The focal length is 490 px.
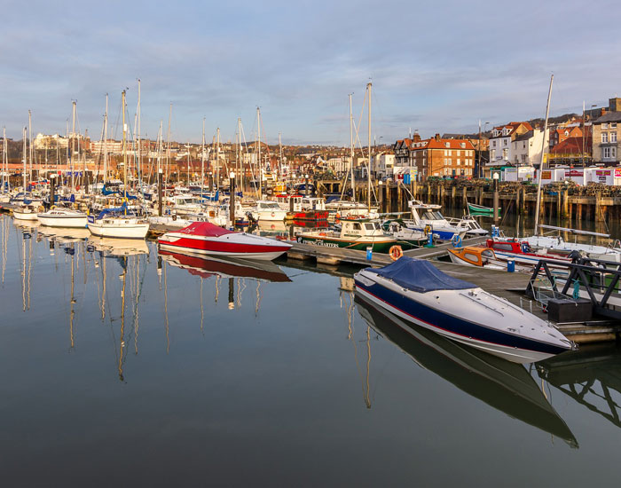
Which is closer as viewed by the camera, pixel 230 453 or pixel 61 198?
pixel 230 453

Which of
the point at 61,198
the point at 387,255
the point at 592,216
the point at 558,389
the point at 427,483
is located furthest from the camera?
the point at 61,198

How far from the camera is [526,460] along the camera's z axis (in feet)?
29.3

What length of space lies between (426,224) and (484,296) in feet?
74.0

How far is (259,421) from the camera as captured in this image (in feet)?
33.5

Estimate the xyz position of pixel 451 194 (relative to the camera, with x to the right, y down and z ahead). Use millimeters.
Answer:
(20012, -6963, 69562)

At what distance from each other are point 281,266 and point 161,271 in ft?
21.5

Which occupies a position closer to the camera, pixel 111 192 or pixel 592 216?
pixel 592 216

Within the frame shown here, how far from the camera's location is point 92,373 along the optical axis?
504 inches

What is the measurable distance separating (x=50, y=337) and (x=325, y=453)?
10.9 metres

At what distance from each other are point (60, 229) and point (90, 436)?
41.2m

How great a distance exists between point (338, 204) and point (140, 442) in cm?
4604

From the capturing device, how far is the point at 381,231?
1152 inches

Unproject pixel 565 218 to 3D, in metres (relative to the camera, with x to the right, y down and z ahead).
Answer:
(26.24, -2.60, 50.59)

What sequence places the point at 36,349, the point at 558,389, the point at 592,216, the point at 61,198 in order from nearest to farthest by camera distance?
1. the point at 558,389
2. the point at 36,349
3. the point at 592,216
4. the point at 61,198

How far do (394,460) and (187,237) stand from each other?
80.3ft

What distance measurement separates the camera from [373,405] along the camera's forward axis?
36.1 ft

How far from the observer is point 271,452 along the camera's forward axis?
9047 millimetres

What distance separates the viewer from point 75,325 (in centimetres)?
1698

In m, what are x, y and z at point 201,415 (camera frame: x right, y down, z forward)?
(-2.30, 3.64, 10.43)

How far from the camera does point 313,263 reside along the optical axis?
28.5 m

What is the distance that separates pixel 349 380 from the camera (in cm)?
1241

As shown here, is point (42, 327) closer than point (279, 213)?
Yes
